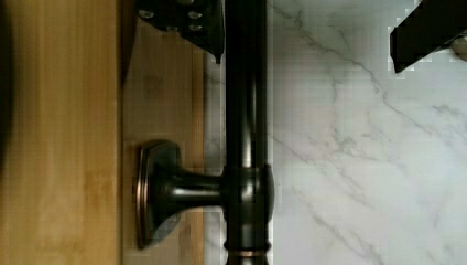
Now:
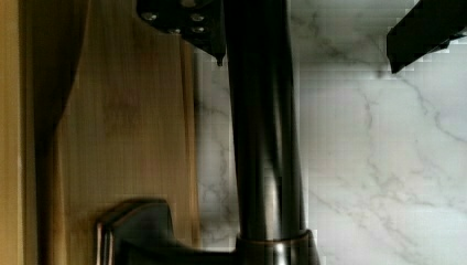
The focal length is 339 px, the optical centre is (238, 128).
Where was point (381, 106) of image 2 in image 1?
[344, 85]
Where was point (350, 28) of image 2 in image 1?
[326, 24]
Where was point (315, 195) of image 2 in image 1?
[290, 149]
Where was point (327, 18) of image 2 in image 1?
[309, 15]
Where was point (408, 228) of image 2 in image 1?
[356, 175]
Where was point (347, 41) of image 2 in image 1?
[323, 34]
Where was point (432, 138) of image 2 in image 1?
[379, 111]
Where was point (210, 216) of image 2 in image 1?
[212, 162]
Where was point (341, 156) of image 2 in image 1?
[312, 121]
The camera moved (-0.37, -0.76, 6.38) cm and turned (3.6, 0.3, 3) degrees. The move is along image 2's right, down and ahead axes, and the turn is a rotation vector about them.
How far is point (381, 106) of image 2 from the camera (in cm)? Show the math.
Match in image 1: (344, 85)
Lens distortion: small
Without the rotation = (344, 85) rotated by (-3.6, -0.3, -3) degrees = (340, 101)
Shift in x = 340 − 381 = -41 px
Pixels from centre = 340 − 238 = 102 px
Depth = (focal length × move right − pixels from centre × move ahead) ÷ shift = (339 × (-0.37) − 102 × 6.38) ÷ (-41) = (-125.43 − 650.76) ÷ (-41) = -776.19 ÷ (-41) = 18.9 cm
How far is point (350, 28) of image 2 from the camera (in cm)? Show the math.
Match in image 1: (326, 24)
Lens distortion: small
Without the rotation = (326, 24) rotated by (-3.6, -0.3, -3) degrees = (318, 43)
Shift in x = 318 − 350 = -32 px
Pixels from centre = 318 − 238 = 80 px
Depth = (focal length × move right − pixels from centre × move ahead) ÷ shift = (339 × (-0.37) − 80 × 6.38) ÷ (-32) = (-125.43 − 510.4) ÷ (-32) = -635.83 ÷ (-32) = 19.9 cm
